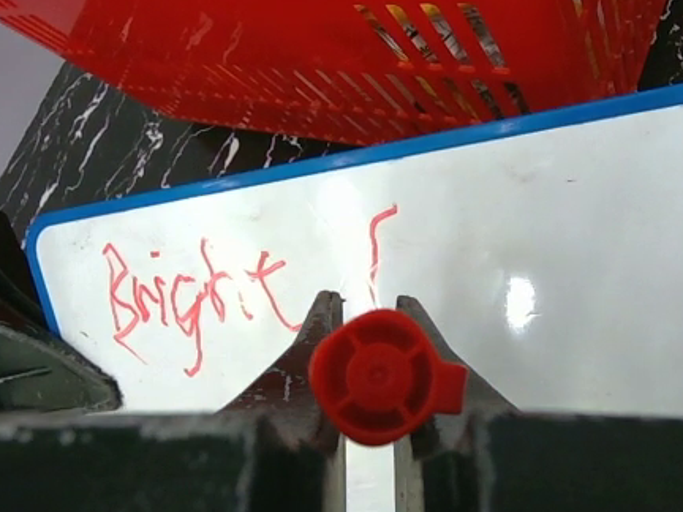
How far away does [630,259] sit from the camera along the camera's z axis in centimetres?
17.6

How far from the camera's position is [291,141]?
458 mm

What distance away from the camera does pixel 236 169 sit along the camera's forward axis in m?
0.481

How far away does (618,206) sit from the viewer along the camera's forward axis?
17.4 cm

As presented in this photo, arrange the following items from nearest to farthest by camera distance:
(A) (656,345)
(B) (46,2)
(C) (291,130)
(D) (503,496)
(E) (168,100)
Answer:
1. (D) (503,496)
2. (A) (656,345)
3. (B) (46,2)
4. (C) (291,130)
5. (E) (168,100)

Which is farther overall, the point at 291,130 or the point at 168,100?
the point at 168,100

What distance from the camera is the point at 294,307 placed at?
0.239 meters

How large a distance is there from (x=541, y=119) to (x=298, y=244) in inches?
3.87

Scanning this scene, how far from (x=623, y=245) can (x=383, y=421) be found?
12.8cm

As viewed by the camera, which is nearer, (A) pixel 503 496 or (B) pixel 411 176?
(A) pixel 503 496

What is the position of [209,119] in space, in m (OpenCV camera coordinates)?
(-0.101, -0.106, 0.481)

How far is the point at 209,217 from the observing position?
0.810 feet

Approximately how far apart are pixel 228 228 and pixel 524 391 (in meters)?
0.125

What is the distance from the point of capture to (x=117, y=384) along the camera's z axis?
29.6 cm

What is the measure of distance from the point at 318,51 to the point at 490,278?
140 mm

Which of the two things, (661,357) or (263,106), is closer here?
(661,357)

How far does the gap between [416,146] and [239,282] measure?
0.303 feet

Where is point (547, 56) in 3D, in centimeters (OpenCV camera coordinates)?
(7.2, -7.0, 21.0)

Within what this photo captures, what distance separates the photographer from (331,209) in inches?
8.69

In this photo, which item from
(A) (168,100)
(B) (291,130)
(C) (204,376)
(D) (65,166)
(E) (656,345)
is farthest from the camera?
(D) (65,166)

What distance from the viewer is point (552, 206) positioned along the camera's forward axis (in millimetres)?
184

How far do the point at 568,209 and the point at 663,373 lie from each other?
0.184 feet

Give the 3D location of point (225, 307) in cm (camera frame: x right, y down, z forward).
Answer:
(-4.6, 2.0, 25.4)
